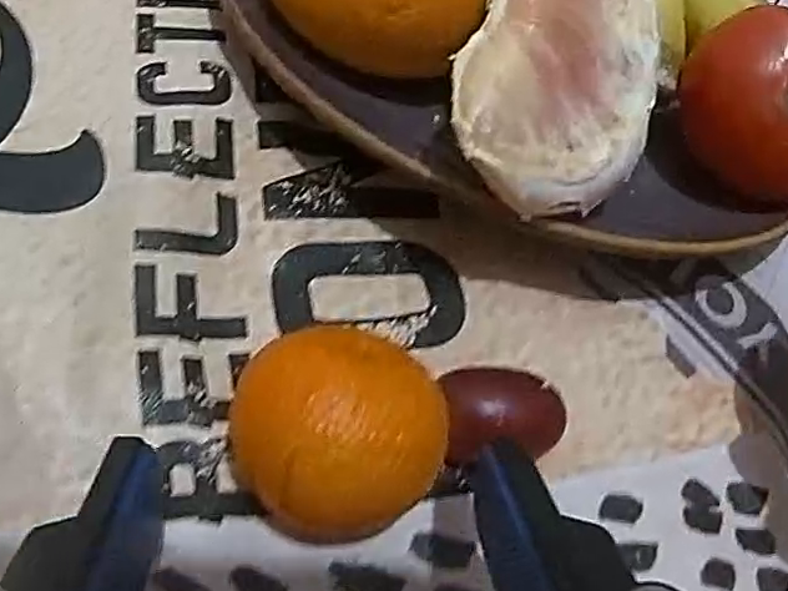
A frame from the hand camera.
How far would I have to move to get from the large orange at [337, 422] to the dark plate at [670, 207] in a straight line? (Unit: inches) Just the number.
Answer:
4.3
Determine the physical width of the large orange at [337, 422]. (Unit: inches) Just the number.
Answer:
1.3
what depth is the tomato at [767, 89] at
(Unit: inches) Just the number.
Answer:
6.0
